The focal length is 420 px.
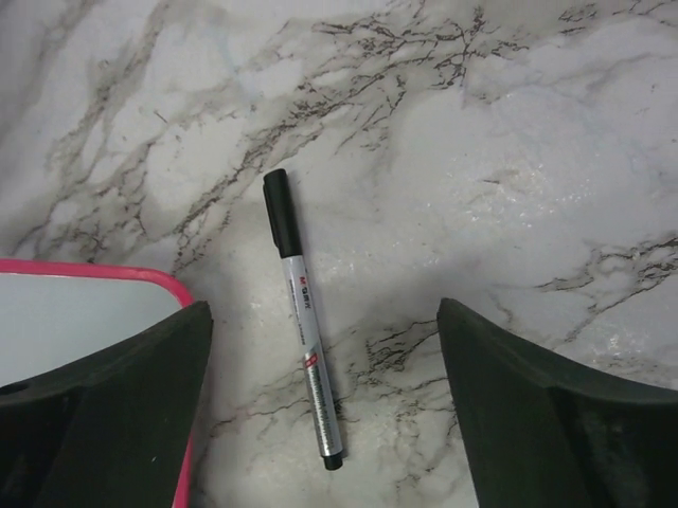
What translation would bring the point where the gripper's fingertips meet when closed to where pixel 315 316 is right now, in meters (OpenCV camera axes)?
(-0.007, 0.009, 0.051)

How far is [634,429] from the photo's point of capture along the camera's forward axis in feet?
0.168

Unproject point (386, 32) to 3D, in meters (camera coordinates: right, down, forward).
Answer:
(0.021, -0.104, 0.192)

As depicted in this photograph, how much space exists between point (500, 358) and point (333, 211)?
121mm

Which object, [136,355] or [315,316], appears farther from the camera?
[315,316]

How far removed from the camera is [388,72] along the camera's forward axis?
19.2 centimetres

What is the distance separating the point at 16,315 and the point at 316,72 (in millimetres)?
172

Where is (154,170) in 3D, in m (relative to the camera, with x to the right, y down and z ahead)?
(-0.103, -0.047, 0.227)

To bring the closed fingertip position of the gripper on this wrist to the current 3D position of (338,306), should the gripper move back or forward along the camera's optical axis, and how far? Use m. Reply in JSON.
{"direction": "forward", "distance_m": 0.049}

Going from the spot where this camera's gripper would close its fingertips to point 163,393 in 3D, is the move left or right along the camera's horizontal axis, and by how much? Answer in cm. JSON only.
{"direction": "left", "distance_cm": 4.0}

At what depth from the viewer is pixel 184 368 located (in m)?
0.122

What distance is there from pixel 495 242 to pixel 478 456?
9.6 cm

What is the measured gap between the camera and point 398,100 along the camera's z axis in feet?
0.624

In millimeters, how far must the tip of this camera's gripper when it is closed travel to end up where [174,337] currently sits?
53

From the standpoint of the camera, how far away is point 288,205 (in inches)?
7.80

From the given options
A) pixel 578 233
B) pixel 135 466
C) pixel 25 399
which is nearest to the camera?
pixel 25 399

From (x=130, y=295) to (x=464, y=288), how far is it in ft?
0.483

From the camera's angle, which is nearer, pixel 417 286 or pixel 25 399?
pixel 25 399

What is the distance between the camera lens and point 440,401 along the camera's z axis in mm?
185

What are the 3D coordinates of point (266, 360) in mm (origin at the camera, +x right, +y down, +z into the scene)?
(-38, 52, 208)

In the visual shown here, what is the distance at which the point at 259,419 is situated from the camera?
209 millimetres

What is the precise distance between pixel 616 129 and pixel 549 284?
2.66 inches

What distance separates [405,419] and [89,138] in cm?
23.3

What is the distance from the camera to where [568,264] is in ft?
0.560

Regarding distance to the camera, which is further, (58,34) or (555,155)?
(58,34)

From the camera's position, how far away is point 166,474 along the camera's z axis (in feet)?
0.361

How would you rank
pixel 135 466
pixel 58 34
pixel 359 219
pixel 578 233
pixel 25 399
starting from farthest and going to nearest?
pixel 58 34 → pixel 359 219 → pixel 578 233 → pixel 135 466 → pixel 25 399
